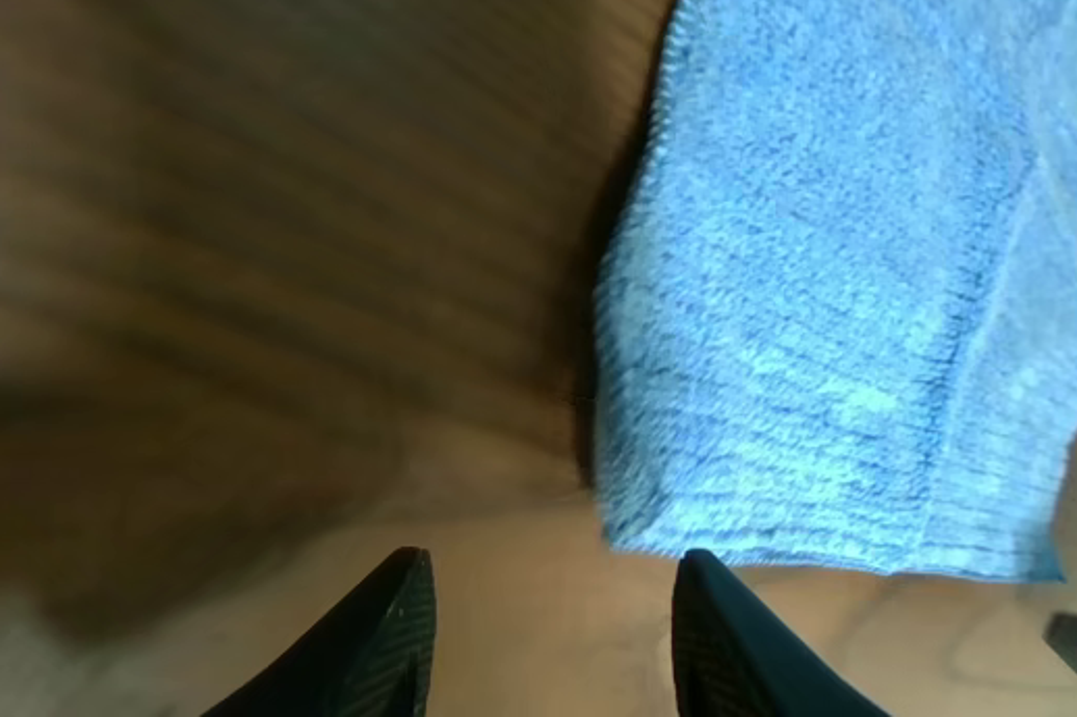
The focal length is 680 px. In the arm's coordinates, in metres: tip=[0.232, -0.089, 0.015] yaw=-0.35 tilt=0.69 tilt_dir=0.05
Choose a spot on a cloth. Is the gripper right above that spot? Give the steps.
Cloth: pixel (920, 117)
Spot straight below the gripper: (437, 506)
Offset right in the image ≈ 0.141 m
Offset up in the image ≈ 0.076 m
Image right, in the arm's axes = (cos(yaw), sin(yaw)) = (cos(-0.35), sin(-0.35)) = (0.939, -0.343)
Image up, in the arm's axes = (-sin(yaw), cos(yaw)) = (0.343, 0.939)
Move = offset right · image right + offset up · image up = 0.141 · (0.939, -0.343) + 0.076 · (0.343, 0.939) = (0.158, 0.023) m
Target = tip + move = (0.232, -0.089) + (0.158, 0.023) = (0.390, -0.066) m
Distance to move = √(0.158² + 0.023²) = 0.160 m
Lined up (within 0.02 m)? 0.160 ≥ 0.02, so no
